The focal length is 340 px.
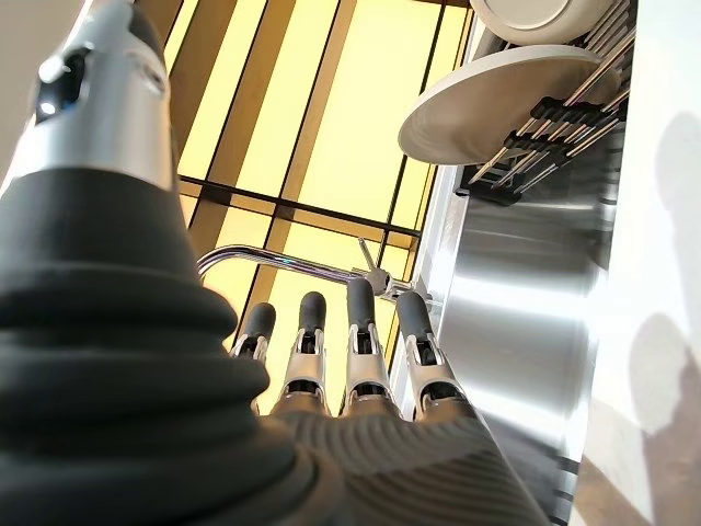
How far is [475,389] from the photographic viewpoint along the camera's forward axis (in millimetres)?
497

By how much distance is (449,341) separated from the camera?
51.3 centimetres

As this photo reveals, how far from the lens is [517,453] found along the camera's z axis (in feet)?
1.57

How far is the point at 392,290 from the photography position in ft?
1.82

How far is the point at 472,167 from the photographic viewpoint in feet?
1.62
